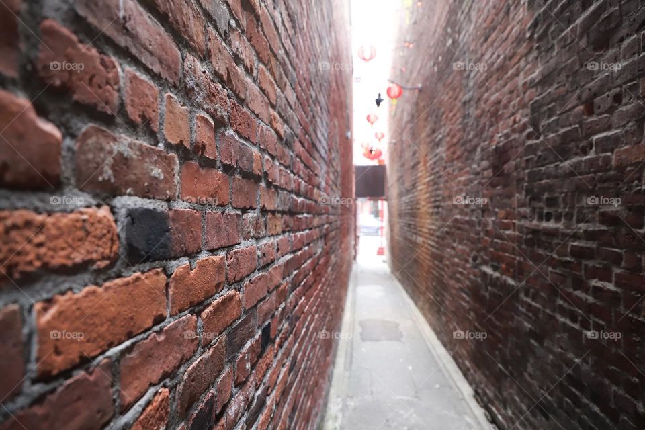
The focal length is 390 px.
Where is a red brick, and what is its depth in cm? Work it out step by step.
Pixel: (97, 320)
Opposite edges: (37, 348), (165, 285)
Size in the image = √((165 - 37)² + (348 - 285)²) = 143 px
Physical size ≈ 14.0 cm
Distance = focal length · physical size / size in the image = 390 · 14.0 / 143 = 38.2 cm
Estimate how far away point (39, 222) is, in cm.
33.3
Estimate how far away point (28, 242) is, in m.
0.323
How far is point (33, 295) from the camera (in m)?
0.327
